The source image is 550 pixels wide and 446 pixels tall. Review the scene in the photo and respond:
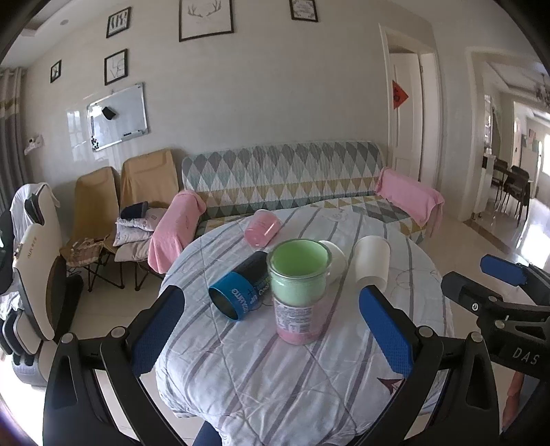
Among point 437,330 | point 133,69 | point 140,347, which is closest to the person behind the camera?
point 140,347

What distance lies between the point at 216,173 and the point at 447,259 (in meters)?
1.99

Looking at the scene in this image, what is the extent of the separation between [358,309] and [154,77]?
1.81 metres

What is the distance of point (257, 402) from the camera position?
17.9 centimetres

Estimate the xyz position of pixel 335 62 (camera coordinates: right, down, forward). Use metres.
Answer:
(0.541, -1.346, 1.300)

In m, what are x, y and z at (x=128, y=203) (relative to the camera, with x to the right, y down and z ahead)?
(-1.104, -0.171, 1.380)

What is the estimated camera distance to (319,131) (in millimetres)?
1553

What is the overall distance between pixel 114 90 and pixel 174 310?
190.4 cm

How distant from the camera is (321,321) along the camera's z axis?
0.24 meters

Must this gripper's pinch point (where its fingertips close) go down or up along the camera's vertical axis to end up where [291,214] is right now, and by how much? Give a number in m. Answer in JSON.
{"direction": "up", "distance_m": 0.066}

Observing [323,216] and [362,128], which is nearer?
[323,216]

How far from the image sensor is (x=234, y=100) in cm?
134.4

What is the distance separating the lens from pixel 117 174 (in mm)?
1379

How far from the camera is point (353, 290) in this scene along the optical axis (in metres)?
0.33

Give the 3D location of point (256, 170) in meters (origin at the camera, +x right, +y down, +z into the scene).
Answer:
(-0.092, -0.380, 1.414)

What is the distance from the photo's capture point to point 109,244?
3.677ft

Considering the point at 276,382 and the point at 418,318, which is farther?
the point at 418,318

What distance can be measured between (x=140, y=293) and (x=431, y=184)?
3244mm

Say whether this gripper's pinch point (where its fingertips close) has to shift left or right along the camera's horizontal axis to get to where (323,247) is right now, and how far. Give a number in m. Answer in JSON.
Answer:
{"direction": "right", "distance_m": 0.058}

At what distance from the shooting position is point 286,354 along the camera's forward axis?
0.24 m

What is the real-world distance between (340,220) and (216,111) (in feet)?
4.26

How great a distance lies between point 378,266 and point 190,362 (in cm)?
30.9

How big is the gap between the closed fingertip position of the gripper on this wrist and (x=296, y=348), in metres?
0.17

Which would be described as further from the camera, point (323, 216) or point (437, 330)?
point (323, 216)

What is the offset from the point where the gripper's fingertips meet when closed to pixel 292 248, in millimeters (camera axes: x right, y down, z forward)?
(25, -9, 103)

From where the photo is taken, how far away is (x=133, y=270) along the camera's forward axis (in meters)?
1.49

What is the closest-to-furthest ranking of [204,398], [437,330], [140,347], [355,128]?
[140,347]
[204,398]
[437,330]
[355,128]
